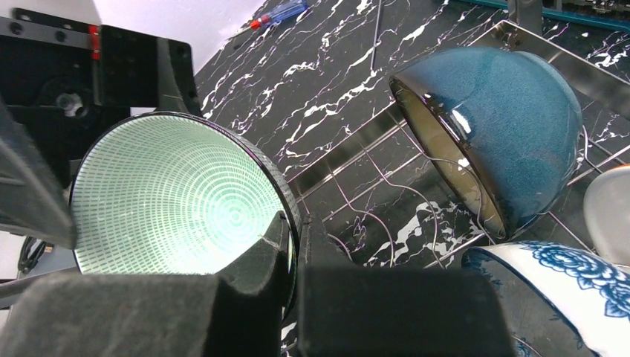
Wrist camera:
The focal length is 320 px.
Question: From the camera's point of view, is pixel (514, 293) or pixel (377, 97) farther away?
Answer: pixel (377, 97)

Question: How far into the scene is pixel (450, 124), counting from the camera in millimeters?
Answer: 151 millimetres

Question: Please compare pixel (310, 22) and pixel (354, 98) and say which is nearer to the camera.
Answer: pixel (354, 98)

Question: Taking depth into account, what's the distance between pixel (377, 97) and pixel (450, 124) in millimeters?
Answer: 244 millimetres

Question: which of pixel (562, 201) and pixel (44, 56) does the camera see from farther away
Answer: pixel (562, 201)

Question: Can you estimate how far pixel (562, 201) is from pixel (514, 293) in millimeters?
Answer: 100 millimetres

